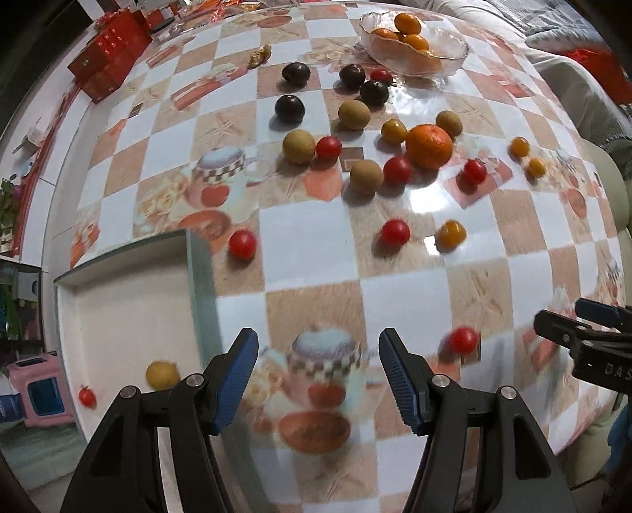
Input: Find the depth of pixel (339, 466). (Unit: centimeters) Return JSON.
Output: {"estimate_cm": 14.5}
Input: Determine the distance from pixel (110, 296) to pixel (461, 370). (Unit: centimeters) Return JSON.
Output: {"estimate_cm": 31.4}
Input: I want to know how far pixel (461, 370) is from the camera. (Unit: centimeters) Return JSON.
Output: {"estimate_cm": 15.2}
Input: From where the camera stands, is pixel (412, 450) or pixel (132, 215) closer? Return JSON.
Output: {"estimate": "pixel (412, 450)"}
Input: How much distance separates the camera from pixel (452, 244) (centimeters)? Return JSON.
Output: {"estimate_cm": 15.8}
